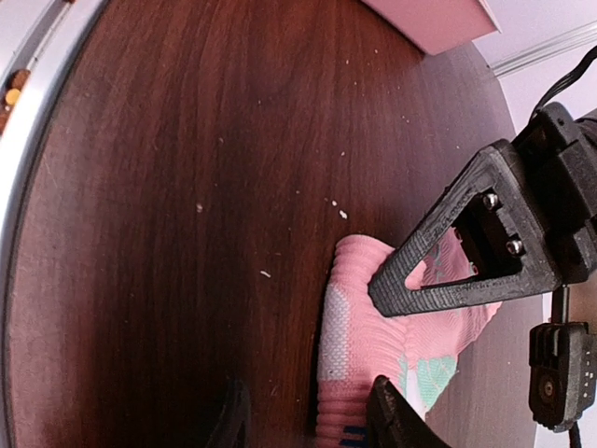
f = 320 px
Please tell me the depth of the spot at 37,149 as seen from the camera.
[a] 0.071 m
[b] 0.104 m
=> a
What is the depth value of the spot at 284,422?
[a] 0.054 m
[b] 0.106 m
=> b
I'd like to know which is nearer the camera: the spot at 288,65 or the spot at 508,174.
[a] the spot at 508,174
[b] the spot at 288,65
=> a
In terms of depth, which comes first from the camera: the spot at 338,317 or the spot at 61,262?
[a] the spot at 338,317
[b] the spot at 61,262
=> b
